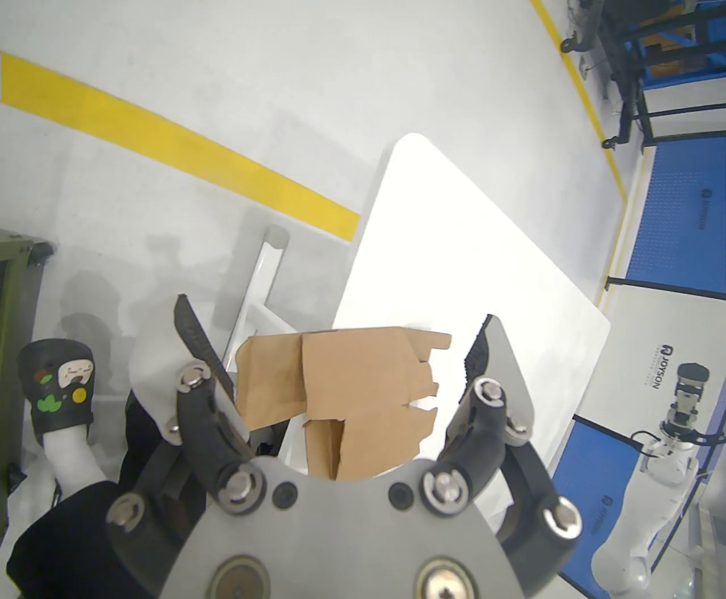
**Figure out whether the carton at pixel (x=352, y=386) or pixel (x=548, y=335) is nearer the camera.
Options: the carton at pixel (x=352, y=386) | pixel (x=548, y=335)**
the carton at pixel (x=352, y=386)

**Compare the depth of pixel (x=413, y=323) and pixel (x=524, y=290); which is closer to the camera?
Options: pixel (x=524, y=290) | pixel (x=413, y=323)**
pixel (x=413, y=323)

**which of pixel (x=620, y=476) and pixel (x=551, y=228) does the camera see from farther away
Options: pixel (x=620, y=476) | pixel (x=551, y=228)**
pixel (x=620, y=476)

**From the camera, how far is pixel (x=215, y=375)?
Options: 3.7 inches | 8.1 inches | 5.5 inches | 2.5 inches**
3.7 inches

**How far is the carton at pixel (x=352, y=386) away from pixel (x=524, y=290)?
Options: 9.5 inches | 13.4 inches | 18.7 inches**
13.4 inches

